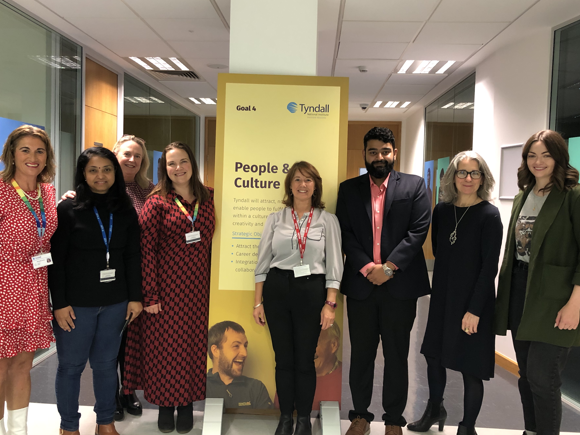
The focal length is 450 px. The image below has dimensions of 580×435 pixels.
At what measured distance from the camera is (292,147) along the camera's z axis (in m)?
3.14

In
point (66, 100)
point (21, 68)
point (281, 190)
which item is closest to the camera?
point (281, 190)

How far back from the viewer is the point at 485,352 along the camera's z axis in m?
2.59

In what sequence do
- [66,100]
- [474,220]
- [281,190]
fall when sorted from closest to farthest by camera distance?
[474,220] < [281,190] < [66,100]

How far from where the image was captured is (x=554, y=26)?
13.8 feet

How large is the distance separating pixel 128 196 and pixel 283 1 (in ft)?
6.31

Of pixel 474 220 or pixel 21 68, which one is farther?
pixel 21 68

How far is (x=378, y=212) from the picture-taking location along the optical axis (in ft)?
9.21

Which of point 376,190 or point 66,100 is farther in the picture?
point 66,100

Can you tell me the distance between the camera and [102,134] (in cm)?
581

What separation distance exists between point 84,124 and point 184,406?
371 centimetres

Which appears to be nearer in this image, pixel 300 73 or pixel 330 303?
pixel 330 303

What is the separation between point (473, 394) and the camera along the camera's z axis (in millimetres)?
2627

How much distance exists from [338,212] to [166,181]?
1.11m

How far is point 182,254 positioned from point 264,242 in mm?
528

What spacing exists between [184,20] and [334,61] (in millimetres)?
2174

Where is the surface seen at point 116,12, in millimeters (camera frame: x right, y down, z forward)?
(-1594, -1882, 4116)

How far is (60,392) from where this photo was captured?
2.55 metres

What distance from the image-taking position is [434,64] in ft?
19.1

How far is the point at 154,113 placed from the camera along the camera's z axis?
7.70m

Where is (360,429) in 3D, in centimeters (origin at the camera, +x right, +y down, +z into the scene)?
(44, 134, 287)

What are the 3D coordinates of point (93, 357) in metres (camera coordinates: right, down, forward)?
(-1.15, 0.81, 2.62)

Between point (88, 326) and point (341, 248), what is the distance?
1.54 m
